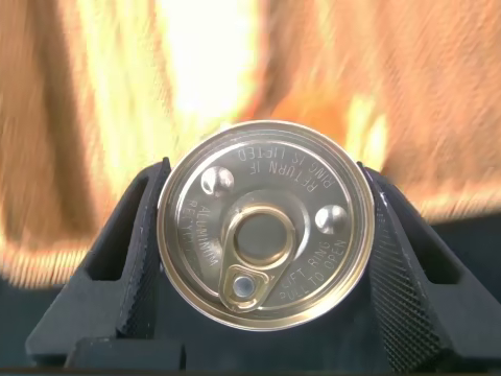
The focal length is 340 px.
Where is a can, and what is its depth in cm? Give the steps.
Position in the image: (265, 225)
Endpoints: (265, 120), (265, 330)
Size in the image = 330 - 120 = 210 px
Actual size: about 7.1 cm
Distance = focal length * actual size / size in the image = 340 * 7.1 / 210 = 11.5 cm
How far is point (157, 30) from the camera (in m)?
0.256
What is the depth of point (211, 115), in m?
0.254
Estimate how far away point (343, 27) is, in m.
0.251
